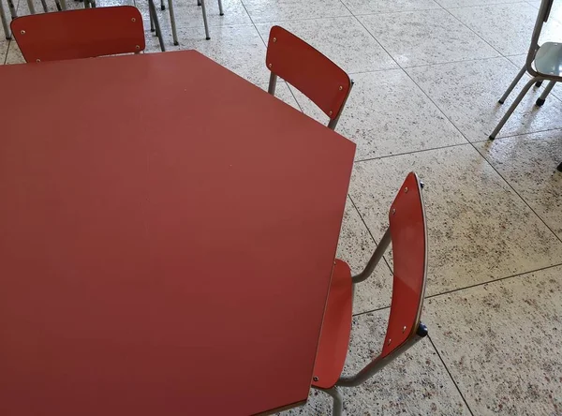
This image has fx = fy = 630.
how far away is the red chair backrest located at (407, 262) from the red chair seat located at (334, 328)
a: 259 millimeters b: 145 millimeters
a
Tell me the distance between the camera and the red chair backrest located at (407, 262).
a: 669 millimeters b: 380 millimeters c: 1178 millimeters
c
